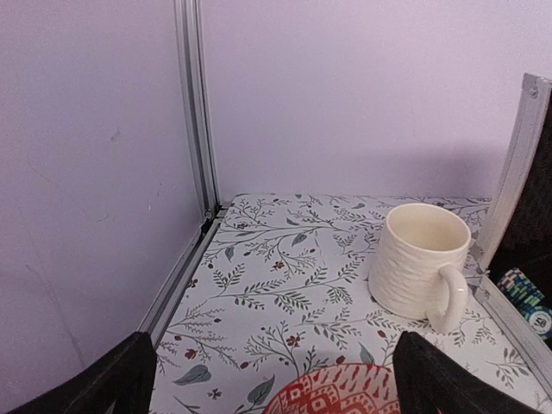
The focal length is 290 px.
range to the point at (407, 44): 37.2 cm
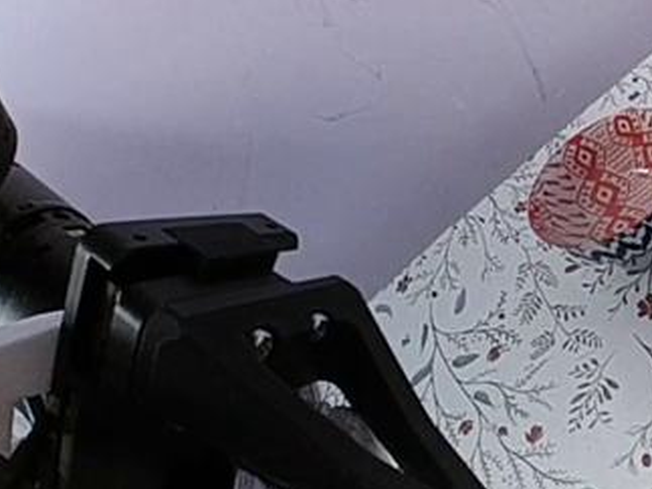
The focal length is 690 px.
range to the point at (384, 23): 58.7 cm
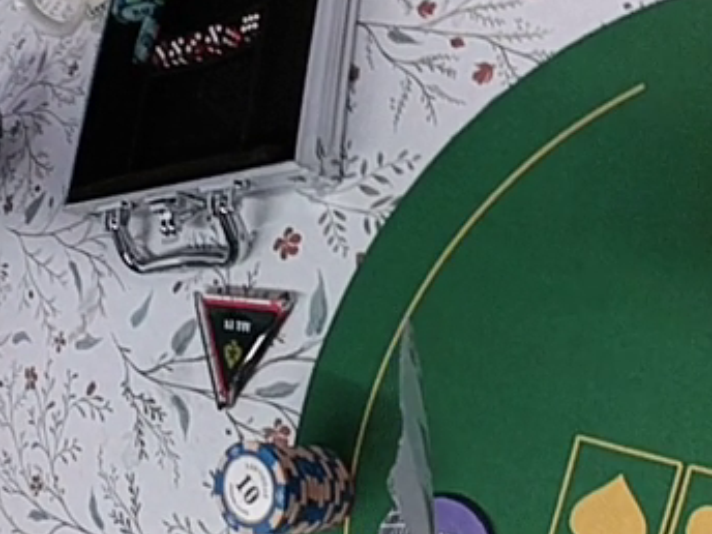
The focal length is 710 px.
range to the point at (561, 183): 28.0 cm
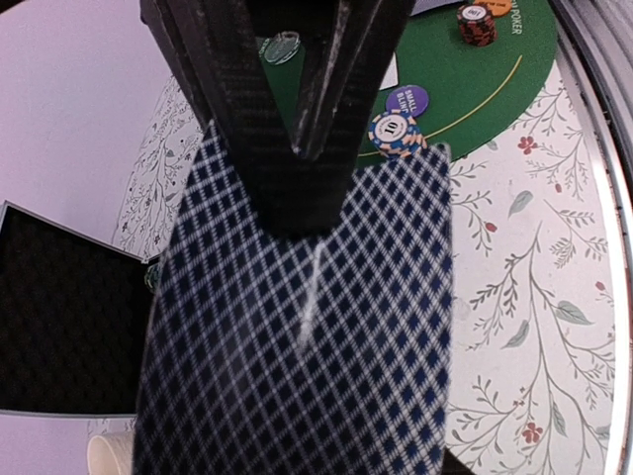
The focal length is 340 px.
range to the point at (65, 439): 40.1 cm
